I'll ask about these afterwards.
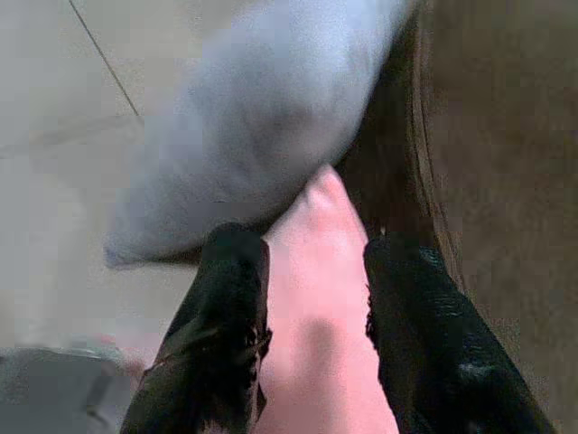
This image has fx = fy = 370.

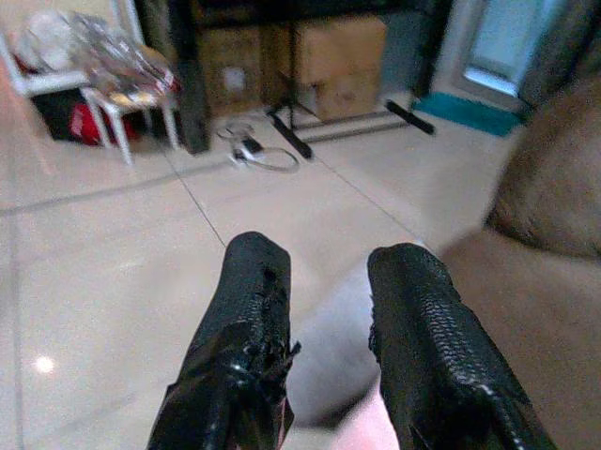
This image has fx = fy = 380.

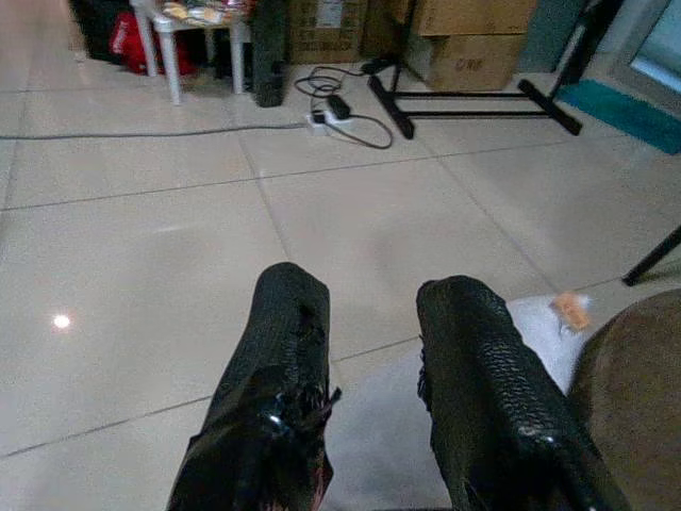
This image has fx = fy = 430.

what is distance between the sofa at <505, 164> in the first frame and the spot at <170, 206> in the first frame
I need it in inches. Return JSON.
{"estimate_in": 11.3}

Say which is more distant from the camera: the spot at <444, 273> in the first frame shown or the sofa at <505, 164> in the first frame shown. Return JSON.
{"estimate": "sofa at <505, 164> in the first frame shown"}

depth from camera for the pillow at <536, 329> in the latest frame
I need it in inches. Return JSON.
{"estimate_in": 17.8}

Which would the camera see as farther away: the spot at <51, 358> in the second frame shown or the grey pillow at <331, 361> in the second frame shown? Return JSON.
{"estimate": "spot at <51, 358> in the second frame shown"}

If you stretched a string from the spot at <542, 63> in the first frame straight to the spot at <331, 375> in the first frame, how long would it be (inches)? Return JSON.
{"estimate_in": 8.8}

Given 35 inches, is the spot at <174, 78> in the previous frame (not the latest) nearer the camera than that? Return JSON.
{"estimate": false}

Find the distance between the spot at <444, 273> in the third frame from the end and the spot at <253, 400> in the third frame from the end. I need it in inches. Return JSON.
{"estimate_in": 1.8}

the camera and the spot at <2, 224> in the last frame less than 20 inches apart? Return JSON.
{"estimate": false}

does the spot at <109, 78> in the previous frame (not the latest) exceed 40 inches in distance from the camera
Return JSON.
{"estimate": true}

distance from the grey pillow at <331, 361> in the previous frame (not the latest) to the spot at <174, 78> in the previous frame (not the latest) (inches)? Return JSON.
{"estimate_in": 47.2}

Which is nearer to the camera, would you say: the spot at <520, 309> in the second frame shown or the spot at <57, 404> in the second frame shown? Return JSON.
{"estimate": "spot at <520, 309> in the second frame shown"}

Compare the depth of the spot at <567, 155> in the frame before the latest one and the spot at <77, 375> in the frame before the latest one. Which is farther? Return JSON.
{"estimate": "spot at <77, 375> in the frame before the latest one"}

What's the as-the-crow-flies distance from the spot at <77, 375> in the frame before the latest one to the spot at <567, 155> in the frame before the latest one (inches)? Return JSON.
{"estimate_in": 41.2}

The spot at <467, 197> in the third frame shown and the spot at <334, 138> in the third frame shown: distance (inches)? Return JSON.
{"estimate_in": 16.7}

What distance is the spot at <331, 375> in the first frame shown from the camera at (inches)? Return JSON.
{"estimate_in": 8.0}

